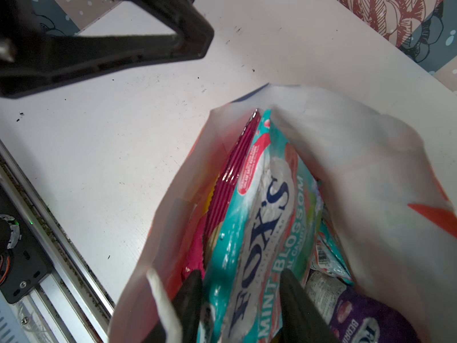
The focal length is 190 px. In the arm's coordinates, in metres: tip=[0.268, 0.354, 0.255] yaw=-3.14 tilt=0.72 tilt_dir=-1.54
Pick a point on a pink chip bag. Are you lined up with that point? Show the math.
Pink chip bag: at (235, 166)
Where the gripper would land if lowered vertically: (239, 278)
Error right in the picture ≈ -0.002 m
Error up in the picture ≈ 0.055 m
Picture right, in the arm's axes = (cos(yaw), sin(yaw)) = (cos(-3.14), sin(-3.14)) = (-1.000, -0.002)
Picture up, in the arm's axes = (-sin(yaw), cos(yaw)) = (0.002, -1.000)
Move = error right × picture right + error up × picture up = -0.002 × (-1.000, -0.002) + 0.055 × (0.002, -1.000) = (0.002, -0.055) m
Target = tip + move = (0.268, 0.354) + (0.002, -0.055) = (0.270, 0.299) m
Distance to move = √(0.002² + (-0.055)²) = 0.055 m
Lined up (within 0.02 m)? 0.055 ≥ 0.02, so no
